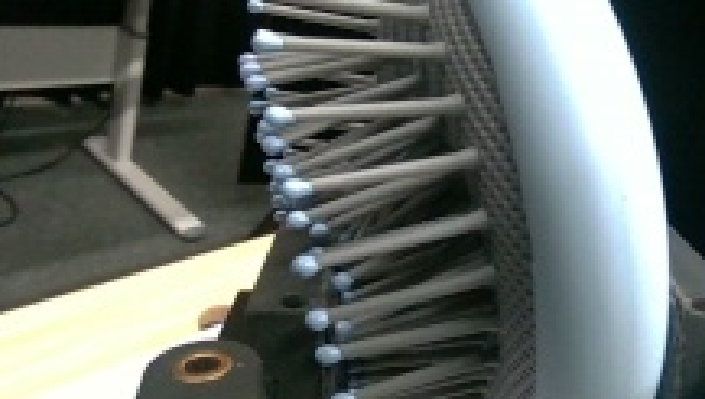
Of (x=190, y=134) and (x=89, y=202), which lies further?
(x=190, y=134)

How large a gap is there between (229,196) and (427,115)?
1916mm

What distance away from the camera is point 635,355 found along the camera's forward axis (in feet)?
0.22

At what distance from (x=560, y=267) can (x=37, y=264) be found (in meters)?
1.66

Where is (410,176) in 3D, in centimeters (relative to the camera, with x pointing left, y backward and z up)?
(-0.7, -8.0, 0.3)

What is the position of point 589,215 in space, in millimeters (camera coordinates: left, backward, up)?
(-22, -65, -2)

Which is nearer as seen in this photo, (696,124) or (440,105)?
(440,105)

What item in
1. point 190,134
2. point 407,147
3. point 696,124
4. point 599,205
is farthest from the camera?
point 190,134

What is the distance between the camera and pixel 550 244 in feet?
0.22

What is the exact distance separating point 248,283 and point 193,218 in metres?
1.24

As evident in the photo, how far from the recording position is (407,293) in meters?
0.08

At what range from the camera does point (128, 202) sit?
6.053 ft

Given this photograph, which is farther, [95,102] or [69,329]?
[95,102]

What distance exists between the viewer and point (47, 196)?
5.836ft

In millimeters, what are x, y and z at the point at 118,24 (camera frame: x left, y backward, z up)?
(577, -1802, 436)

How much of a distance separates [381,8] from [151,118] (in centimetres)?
226.4

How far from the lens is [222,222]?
1855 mm

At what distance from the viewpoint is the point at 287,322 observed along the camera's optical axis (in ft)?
0.27

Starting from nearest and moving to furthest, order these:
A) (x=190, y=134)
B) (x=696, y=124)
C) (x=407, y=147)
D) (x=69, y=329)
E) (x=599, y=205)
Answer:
1. (x=599, y=205)
2. (x=407, y=147)
3. (x=69, y=329)
4. (x=696, y=124)
5. (x=190, y=134)

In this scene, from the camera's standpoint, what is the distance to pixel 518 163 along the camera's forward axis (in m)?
0.07

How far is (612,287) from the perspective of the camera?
6.5 cm
